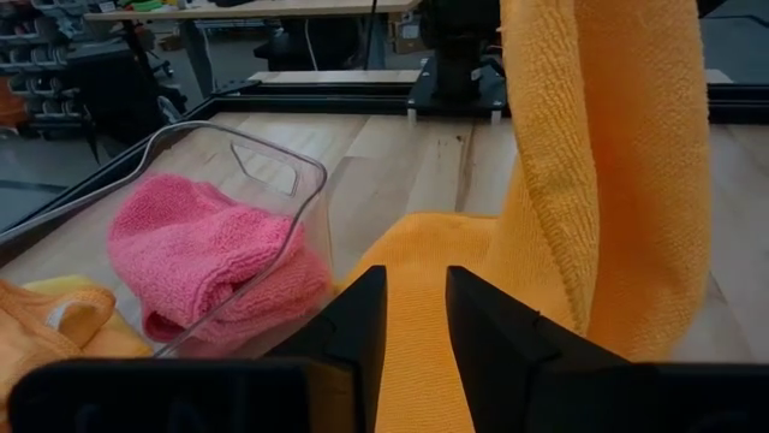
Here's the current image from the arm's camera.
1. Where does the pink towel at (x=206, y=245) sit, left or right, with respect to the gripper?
left
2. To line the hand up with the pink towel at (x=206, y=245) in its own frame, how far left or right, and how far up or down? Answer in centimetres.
left 12.0 centimeters, then down 4.0 centimeters
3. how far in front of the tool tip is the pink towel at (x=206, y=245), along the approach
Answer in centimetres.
around 11.9 centimeters
